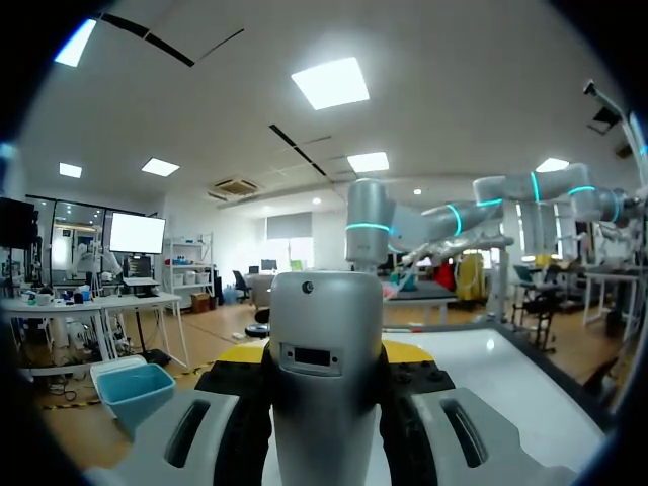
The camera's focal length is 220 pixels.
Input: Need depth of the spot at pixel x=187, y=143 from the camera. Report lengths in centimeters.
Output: approximately 217.0 centimeters
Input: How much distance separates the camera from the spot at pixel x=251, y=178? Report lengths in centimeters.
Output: approximately 370.5 centimeters
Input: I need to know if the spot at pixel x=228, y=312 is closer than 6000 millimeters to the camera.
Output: yep
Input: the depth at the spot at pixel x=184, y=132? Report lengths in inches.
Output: approximately 75.3 inches
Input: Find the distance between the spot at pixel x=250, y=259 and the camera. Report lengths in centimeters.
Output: approximately 580.0 centimeters
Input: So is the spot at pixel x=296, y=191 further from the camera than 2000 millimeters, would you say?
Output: yep
